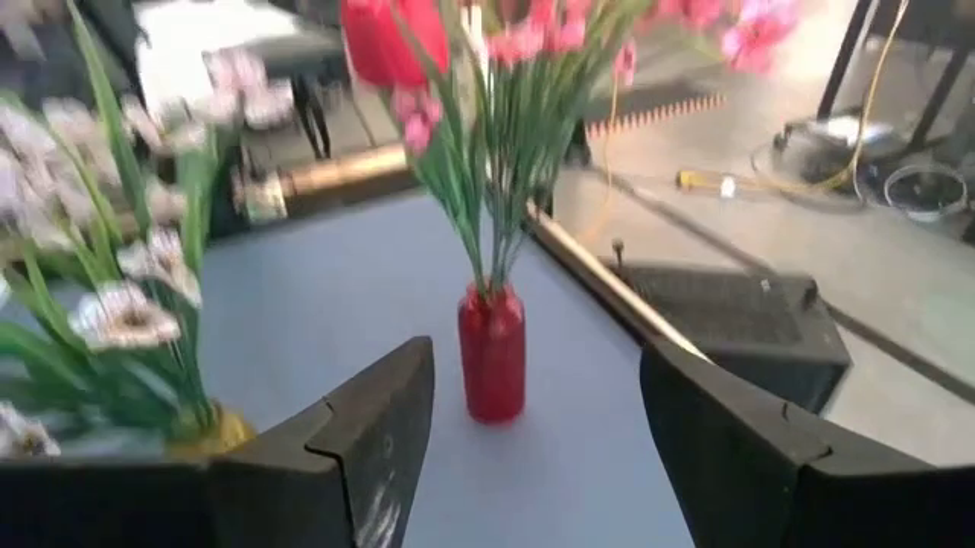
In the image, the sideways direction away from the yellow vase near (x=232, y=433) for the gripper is right.
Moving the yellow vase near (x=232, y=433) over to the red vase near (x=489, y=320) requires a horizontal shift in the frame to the right.
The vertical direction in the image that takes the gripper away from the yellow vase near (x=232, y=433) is up.
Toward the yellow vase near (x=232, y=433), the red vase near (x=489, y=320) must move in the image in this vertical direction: down.
